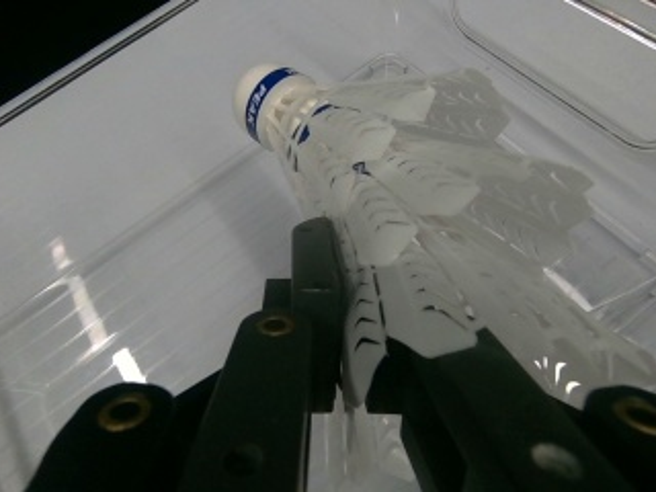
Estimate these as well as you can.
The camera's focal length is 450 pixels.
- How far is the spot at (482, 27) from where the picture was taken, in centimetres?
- I'd say 22.2 centimetres.
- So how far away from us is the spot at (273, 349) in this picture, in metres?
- Looks like 0.066 metres.
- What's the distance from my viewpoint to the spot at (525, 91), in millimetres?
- That's 203 millimetres.
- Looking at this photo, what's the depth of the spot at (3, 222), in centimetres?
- Close to 20.7 centimetres.
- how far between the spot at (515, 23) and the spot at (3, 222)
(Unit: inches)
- ~10.5 inches
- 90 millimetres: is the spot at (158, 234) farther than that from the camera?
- Yes.
